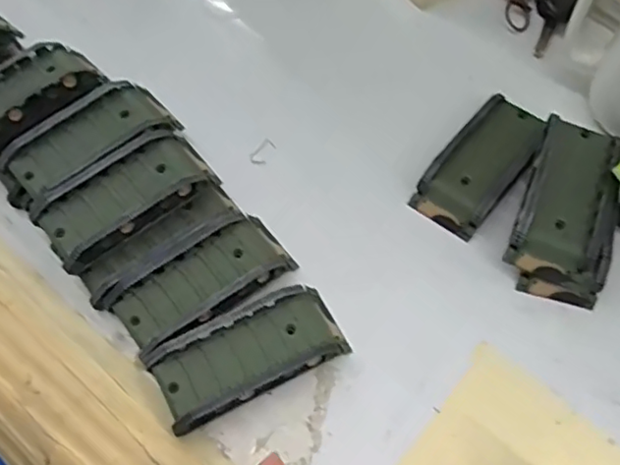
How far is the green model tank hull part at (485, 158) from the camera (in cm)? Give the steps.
Opposite edges: (524, 109), (435, 221)
True size ≈ 8.6 cm
Apparent size = √((524 - 435)² + (221 - 109)²) = 143 px
Focal length ≈ 600 px
Depth = focal length · true size / apparent size = 600 · 8.6 / 143 = 36.1 cm
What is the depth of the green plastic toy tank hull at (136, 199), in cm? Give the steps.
Opposite edges: (52, 249), (199, 156)
True size ≈ 9.9 cm
Apparent size = √((199 - 52)² + (249 - 156)²) = 174 px
Depth = focal length · true size / apparent size = 600 · 9.9 / 174 = 34.1 cm
